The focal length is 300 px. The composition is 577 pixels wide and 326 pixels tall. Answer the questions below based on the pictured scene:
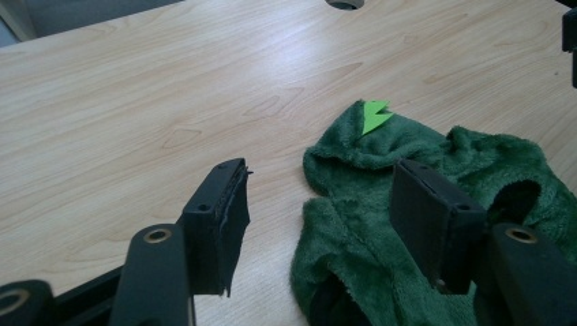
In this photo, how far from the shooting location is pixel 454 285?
0.074m

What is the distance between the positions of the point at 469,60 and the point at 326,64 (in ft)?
0.501

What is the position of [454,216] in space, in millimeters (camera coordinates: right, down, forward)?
(39, 12, 69)

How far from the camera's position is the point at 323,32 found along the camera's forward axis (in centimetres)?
31.9

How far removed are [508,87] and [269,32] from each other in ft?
0.802

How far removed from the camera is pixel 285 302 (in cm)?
17.2

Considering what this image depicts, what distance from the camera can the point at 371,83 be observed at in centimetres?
27.8

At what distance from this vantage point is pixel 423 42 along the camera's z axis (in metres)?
0.318

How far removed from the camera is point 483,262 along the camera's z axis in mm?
68

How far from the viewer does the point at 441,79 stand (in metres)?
0.286

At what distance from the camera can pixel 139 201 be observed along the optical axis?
0.660 ft

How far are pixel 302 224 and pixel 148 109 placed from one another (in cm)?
16.0

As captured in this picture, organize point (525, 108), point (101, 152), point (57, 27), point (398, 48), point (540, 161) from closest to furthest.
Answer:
point (540, 161), point (101, 152), point (525, 108), point (398, 48), point (57, 27)

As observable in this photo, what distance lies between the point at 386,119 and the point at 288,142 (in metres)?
0.076

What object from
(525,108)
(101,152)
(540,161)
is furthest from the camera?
(525,108)

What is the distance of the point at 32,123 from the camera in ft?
0.764

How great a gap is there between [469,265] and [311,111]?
7.77 inches

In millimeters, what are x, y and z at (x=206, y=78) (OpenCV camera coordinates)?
(-75, -77, 270)

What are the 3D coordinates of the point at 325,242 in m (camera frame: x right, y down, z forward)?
(0.022, 0.047, 0.175)

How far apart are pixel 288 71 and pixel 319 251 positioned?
0.581 feet

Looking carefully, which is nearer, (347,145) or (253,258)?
(253,258)

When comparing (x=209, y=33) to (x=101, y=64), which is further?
(x=209, y=33)

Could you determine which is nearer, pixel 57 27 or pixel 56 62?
pixel 56 62
